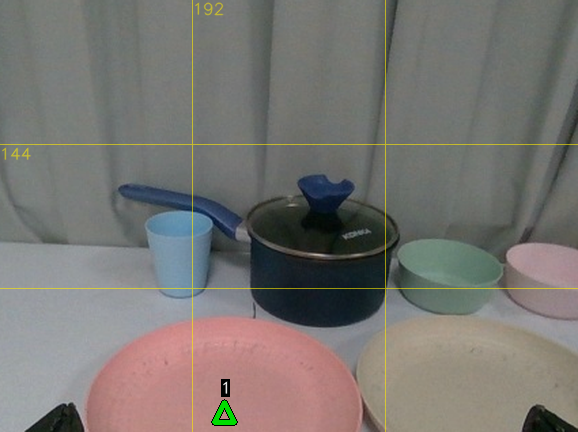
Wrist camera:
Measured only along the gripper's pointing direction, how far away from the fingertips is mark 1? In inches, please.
11.0 inches
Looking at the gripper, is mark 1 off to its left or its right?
left
